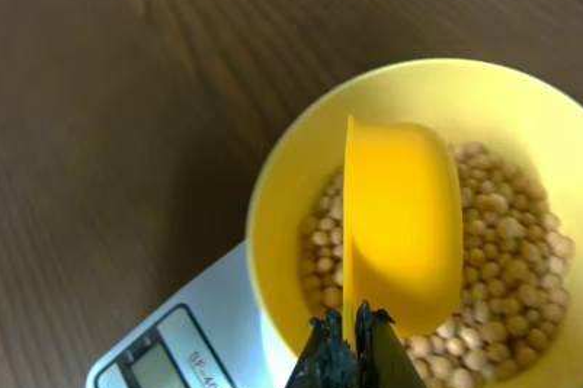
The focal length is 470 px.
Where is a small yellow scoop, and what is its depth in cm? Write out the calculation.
Position in the image: (403, 205)
Endpoints: (344, 230), (461, 231)
Span in the image = sqrt((461 - 344)^2 + (231 - 230)^2) = 117 px
True span: about 2.9 cm
Distance from the camera = focal length * true span / span in the image = 470 * 2.9 / 117 = 11.6 cm
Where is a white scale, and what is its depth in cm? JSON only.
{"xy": [186, 382], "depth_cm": 20.0}
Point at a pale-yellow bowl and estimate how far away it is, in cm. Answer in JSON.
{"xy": [483, 103], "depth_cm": 17.0}
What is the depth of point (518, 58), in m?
0.260
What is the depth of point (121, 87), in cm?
30.0
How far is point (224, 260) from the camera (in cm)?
21.7
